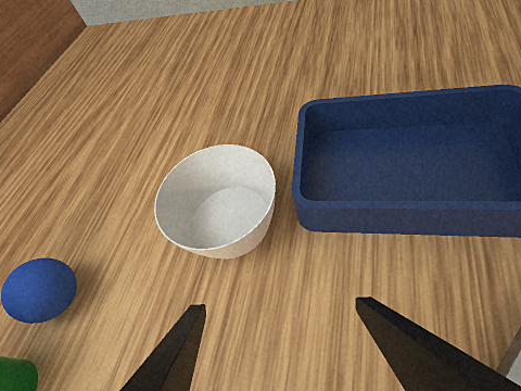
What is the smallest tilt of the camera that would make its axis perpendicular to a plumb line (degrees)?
approx. 54°
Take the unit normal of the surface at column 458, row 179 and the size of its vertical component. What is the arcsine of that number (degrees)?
approx. 90°
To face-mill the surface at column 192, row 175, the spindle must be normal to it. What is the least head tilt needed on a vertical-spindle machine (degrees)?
approx. 76°
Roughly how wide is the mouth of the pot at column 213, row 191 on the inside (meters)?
approx. 0.107 m
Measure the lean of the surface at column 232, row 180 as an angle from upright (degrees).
approx. 19°
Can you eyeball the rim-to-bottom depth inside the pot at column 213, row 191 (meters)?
approx. 0.051 m
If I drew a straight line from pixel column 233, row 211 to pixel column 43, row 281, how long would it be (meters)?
approx. 0.175 m
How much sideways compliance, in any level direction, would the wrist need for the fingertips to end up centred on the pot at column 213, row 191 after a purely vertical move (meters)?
approx. 0.140 m
